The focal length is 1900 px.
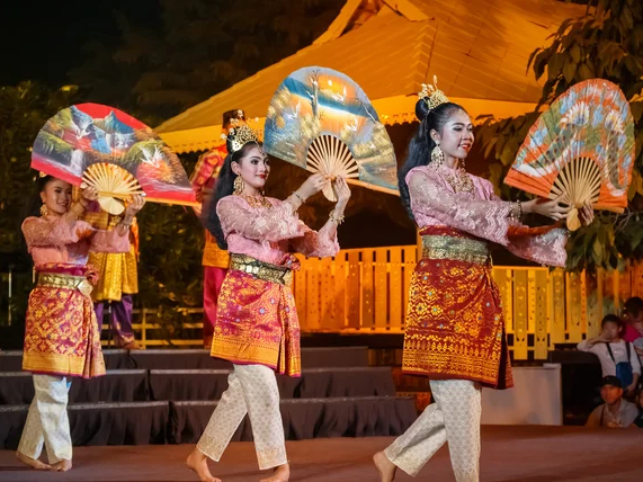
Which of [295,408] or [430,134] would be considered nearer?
[430,134]

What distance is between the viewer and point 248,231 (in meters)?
7.22

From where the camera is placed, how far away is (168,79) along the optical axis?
24.9 meters

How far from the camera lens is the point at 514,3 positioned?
16762mm

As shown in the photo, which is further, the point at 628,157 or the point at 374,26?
the point at 374,26

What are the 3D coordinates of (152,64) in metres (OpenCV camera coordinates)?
(-2.28, -2.37, 25.63)

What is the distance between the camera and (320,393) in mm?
11380

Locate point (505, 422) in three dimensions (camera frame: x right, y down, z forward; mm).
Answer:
(1211, 1200, 12552)

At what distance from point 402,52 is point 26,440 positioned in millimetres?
7113

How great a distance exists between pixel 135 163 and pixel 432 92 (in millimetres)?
2361

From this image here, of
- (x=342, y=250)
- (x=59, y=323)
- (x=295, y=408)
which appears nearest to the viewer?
(x=59, y=323)

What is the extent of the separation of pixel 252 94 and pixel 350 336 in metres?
3.08

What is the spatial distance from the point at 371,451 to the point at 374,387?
197cm

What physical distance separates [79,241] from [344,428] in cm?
287

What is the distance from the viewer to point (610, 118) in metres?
6.84

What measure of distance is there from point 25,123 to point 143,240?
4.43ft

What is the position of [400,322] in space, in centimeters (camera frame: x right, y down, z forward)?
(58, 60, 1407)

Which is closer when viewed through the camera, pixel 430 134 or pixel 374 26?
pixel 430 134

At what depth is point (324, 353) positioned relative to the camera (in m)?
12.1

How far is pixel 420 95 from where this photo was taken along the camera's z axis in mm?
6902

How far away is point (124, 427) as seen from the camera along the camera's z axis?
10.1 m

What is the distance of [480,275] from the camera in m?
6.63

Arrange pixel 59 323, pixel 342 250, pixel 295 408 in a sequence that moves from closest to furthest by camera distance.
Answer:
pixel 59 323 < pixel 295 408 < pixel 342 250
